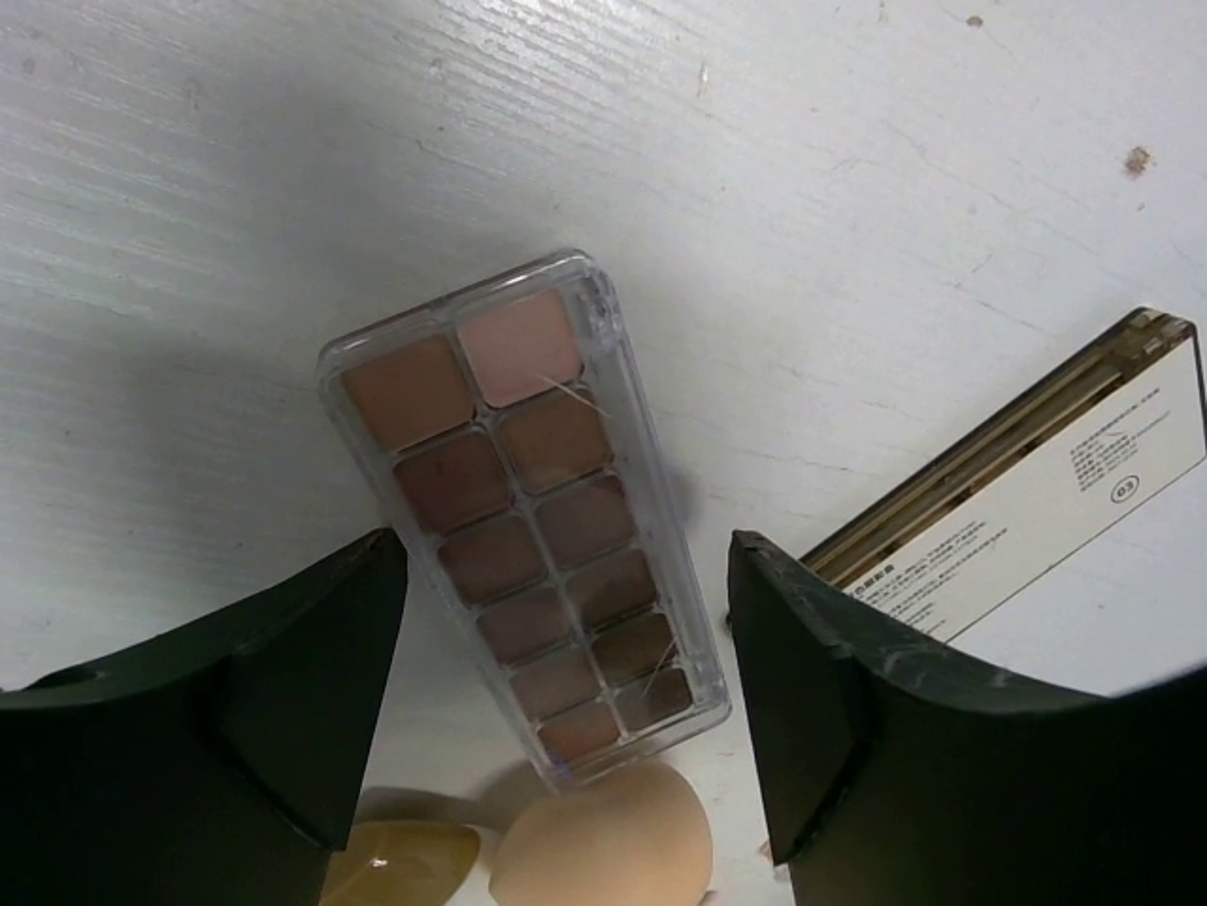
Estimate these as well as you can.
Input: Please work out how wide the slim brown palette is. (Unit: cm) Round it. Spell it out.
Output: five centimetres
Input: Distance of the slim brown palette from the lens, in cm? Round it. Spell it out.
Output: fourteen centimetres
